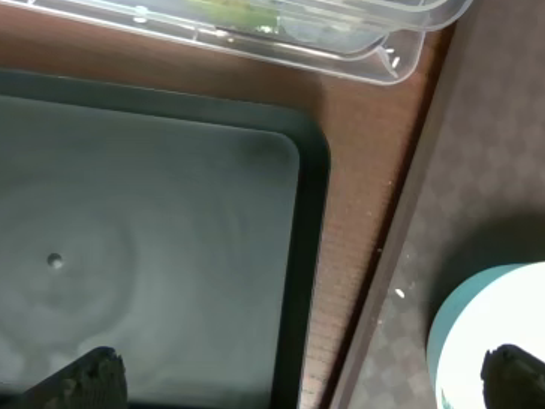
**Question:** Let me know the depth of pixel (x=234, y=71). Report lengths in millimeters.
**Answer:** 265 millimeters

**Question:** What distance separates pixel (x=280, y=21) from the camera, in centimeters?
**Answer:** 24.8 centimeters

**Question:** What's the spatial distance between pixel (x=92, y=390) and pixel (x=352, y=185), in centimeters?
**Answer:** 20.7 centimeters

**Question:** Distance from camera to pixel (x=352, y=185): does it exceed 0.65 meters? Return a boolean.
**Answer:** false

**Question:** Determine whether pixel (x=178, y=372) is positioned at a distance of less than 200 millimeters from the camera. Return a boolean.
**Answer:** false

